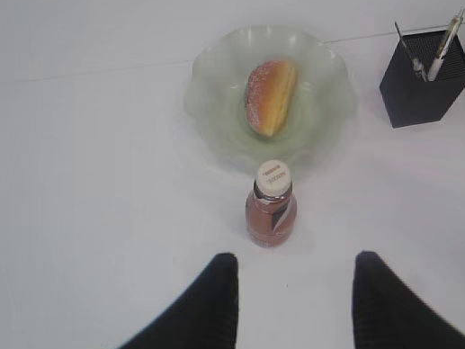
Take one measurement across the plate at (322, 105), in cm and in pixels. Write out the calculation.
Physical span ≈ 21.8 cm
Edges: (185, 104), (354, 93)
Apparent span = √((354 − 185)² + (104 − 93)²) = 169 px
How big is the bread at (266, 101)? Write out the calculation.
Physical span ≈ 10.2 cm
Edges: (258, 132), (277, 60)
Apparent span = √((277 − 258)² + (132 − 60)²) = 74 px
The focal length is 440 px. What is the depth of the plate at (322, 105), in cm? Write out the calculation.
Depth = focal length × physical span / apparent span = 440 × 21.8 / 169 = 56.8 cm
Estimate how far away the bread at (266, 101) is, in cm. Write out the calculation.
Depth = focal length × physical span / apparent span = 440 × 10.2 / 74 = 60.6 cm
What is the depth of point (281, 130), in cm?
60.0
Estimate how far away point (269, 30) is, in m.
0.611
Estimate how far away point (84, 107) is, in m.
0.604
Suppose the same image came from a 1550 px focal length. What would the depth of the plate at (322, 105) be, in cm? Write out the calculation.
Depth = focal length × physical span / apparent span = 1550 × 21.8 / 169 = 199.9 cm
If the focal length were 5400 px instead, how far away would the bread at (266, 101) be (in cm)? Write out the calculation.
Depth = focal length × physical span / apparent span = 5400 × 10.2 / 74 = 744.3 cm
